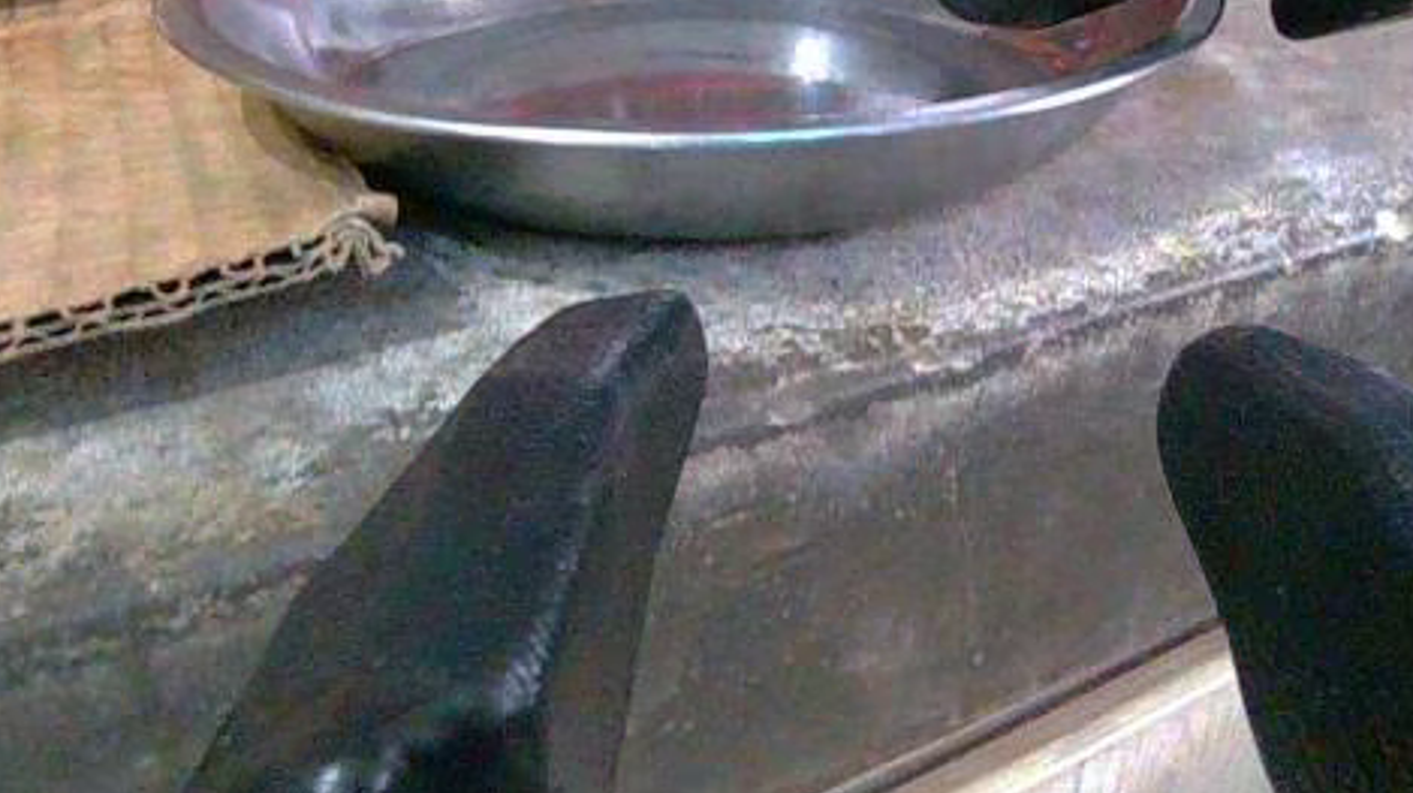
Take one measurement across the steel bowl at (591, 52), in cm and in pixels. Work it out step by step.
Real size: about 14.2 cm
Edge pixels: (185, 52), (1179, 52)
Size in the image = 1179 - 185 = 994 px
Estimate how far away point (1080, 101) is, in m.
0.165
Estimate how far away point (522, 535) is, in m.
0.066
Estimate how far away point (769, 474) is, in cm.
14.8
